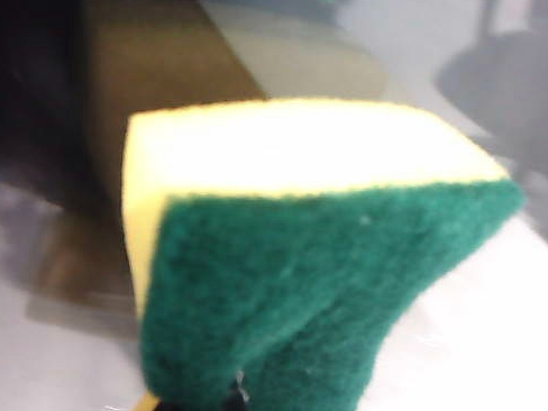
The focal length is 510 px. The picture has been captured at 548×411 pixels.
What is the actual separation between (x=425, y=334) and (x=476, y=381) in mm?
62

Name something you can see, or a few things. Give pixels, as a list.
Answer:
- sponge [325, 282]

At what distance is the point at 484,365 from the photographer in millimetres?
522

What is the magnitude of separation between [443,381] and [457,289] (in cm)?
11.2

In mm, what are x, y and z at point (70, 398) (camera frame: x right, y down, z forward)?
(-191, 180, 482)

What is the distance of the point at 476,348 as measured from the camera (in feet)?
1.75

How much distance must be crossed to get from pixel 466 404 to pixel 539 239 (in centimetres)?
24.4

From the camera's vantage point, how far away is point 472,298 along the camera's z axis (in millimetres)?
573

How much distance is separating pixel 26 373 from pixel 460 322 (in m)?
0.44

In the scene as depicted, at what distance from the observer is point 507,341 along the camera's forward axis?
54.0cm

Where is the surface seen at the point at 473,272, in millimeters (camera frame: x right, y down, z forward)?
(227, 76, 597)

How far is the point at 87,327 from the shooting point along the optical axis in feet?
1.74

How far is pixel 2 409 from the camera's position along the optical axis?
1.548 feet

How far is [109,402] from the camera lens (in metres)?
0.48

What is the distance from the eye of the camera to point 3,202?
639 mm
